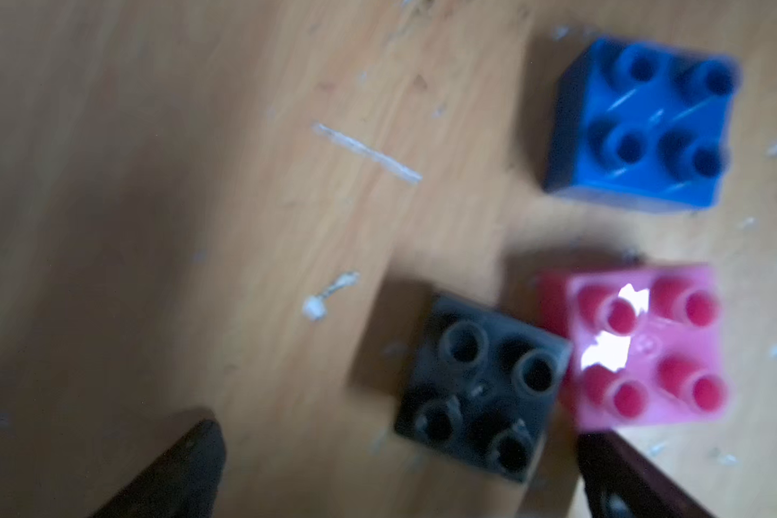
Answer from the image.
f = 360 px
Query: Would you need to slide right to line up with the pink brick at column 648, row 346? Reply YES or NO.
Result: YES
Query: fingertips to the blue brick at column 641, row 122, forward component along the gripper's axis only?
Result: About 1.9 cm
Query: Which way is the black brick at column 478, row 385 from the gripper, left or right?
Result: Right
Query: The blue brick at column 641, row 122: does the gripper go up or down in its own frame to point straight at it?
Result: Up
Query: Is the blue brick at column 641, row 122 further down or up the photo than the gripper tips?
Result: Up
